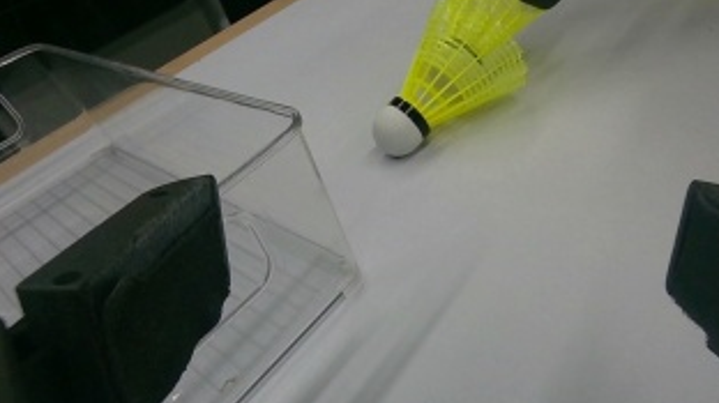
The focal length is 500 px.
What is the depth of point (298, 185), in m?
0.165
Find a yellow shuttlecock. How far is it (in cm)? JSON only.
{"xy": [468, 67], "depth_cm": 26.5}
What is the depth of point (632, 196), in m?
0.214
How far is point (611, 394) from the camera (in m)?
0.154
